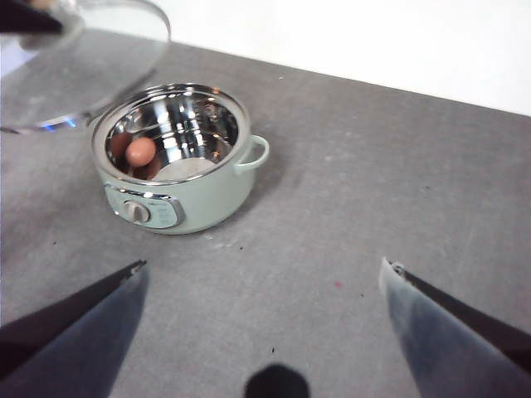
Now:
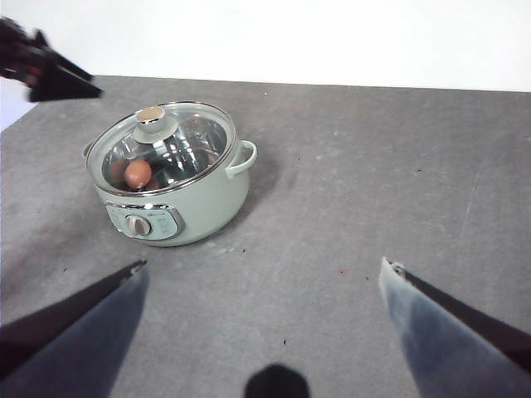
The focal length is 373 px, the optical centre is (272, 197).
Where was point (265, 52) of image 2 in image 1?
[286, 34]
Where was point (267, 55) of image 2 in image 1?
[288, 38]
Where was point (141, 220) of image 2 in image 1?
[141, 207]
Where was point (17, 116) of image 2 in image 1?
[16, 64]
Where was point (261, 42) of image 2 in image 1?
[284, 23]
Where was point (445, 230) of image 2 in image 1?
[446, 255]
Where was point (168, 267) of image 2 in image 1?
[162, 255]
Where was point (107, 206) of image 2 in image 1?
[106, 187]
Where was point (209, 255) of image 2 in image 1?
[205, 249]
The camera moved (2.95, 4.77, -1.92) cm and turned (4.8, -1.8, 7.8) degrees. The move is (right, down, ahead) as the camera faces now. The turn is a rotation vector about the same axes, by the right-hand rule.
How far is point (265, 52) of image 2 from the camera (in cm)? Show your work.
Same point in image 1: (286, 34)
Lens distortion: small
Corrected for the turn = (286, 34) rotated by (-4.8, 1.8, -7.8) degrees = (278, 69)
Disparity in y = 69 - 52 = 17 px
Pixels from centre = 69 - 197 = -128 px
Depth = (focal length * move down - pixels from centre * move ahead) / disparity = (373 * 4.77 - (-128) * (-1.92)) / 17 = (1779.21 - 245.76) / 17 = 1533.45 / 17 = 90.2 cm
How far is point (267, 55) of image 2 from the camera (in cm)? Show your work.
Same point in image 1: (288, 38)
Lens distortion: small
Corrected for the turn = (288, 38) rotated by (-4.8, 1.8, -7.8) degrees = (280, 72)
Disparity in y = 72 - 55 = 17 px
Pixels from centre = 72 - 197 = -125 px
Depth = (focal length * move down - pixels from centre * move ahead) / disparity = (373 * 4.77 - (-125) * (-1.92)) / 17 = (1779.21 - 240) / 17 = 1539.21 / 17 = 90.5 cm
